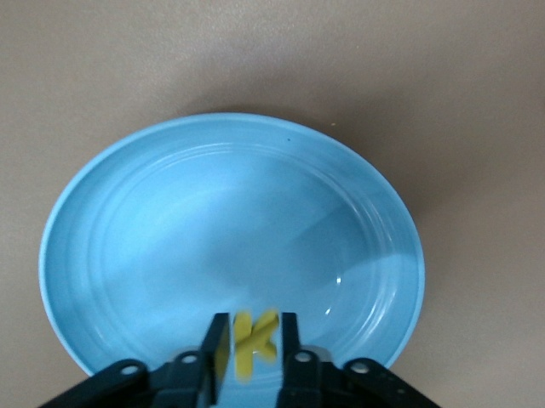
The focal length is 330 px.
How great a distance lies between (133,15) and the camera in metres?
0.145

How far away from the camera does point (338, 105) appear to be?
0.531 ft

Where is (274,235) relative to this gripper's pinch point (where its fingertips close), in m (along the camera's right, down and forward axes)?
(0.010, -0.047, 0.013)

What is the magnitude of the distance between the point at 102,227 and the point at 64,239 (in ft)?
0.059

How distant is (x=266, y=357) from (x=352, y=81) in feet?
0.445

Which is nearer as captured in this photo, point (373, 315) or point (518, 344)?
point (373, 315)

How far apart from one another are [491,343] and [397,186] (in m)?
0.137

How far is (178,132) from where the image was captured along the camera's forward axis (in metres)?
0.144

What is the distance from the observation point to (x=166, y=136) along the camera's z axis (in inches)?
5.67

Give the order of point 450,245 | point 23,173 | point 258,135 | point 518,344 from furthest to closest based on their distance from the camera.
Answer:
point 518,344
point 450,245
point 23,173
point 258,135

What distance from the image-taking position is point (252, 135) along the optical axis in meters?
0.148

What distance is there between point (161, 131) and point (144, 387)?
0.097m

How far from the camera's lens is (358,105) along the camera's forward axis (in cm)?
16.2

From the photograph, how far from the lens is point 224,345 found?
0.143 m

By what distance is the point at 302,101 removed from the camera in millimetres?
161

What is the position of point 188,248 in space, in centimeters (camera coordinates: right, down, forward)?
(-4.7, 2.2, 17.8)

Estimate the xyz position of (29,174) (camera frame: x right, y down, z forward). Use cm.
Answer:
(-12.7, -1.7, 17.0)

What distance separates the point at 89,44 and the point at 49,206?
3.42 inches

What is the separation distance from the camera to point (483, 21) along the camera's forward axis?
151 millimetres

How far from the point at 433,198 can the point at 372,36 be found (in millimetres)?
90

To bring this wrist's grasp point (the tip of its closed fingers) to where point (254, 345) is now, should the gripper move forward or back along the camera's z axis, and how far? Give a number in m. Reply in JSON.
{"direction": "back", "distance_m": 0.021}

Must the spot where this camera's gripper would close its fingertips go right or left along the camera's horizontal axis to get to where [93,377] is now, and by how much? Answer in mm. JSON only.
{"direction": "left", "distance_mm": 48}

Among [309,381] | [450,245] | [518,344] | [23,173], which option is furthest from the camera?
[518,344]

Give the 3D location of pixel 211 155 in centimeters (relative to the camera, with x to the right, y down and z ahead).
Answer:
(-3.0, -2.5, 15.6)

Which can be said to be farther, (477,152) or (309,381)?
(477,152)

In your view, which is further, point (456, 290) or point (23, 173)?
point (456, 290)

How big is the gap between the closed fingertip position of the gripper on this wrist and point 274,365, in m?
0.058
